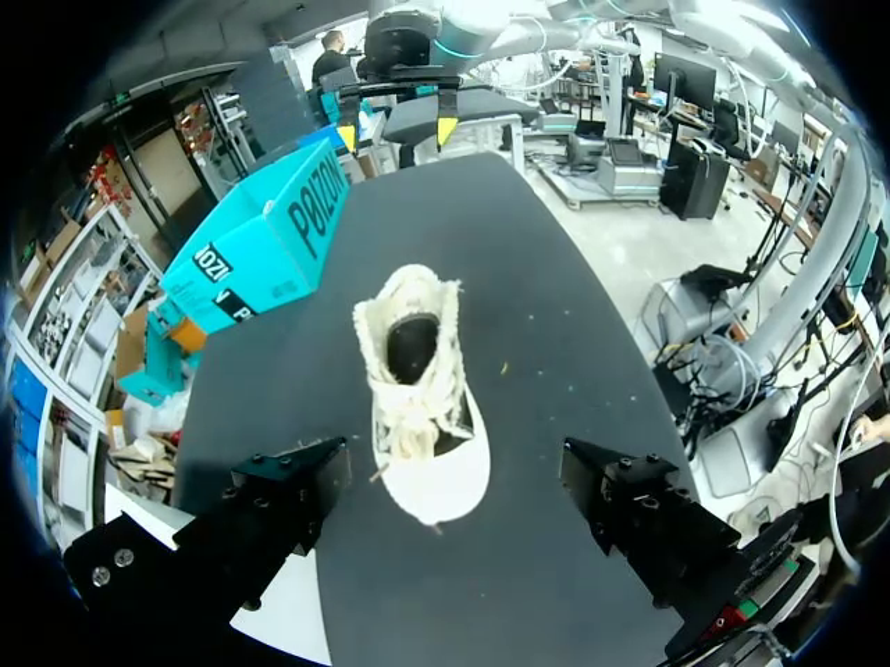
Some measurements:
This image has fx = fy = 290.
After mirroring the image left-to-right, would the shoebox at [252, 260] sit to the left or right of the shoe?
right
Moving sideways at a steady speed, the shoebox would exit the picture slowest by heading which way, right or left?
right
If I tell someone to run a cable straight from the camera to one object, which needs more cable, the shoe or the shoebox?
the shoebox
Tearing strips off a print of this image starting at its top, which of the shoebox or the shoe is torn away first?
the shoebox
